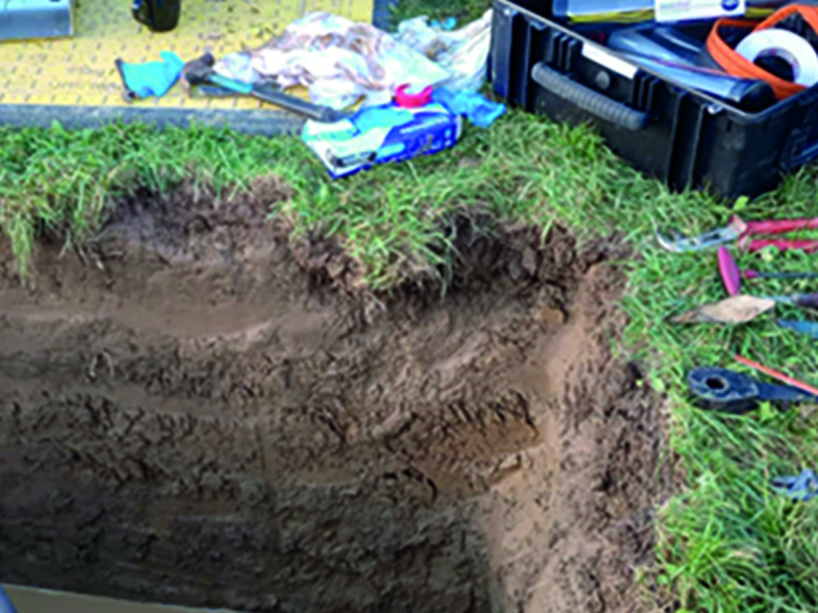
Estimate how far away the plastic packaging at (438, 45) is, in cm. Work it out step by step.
Edge pixels: (396, 34), (491, 34)
Real span ≈ 32.1 cm
Span in pixels = 491 - 396 = 95 px
Focal length ≈ 1120 px
Depth = focal length · real span / span in pixels = 1120 · 32.1 / 95 = 378.4 cm
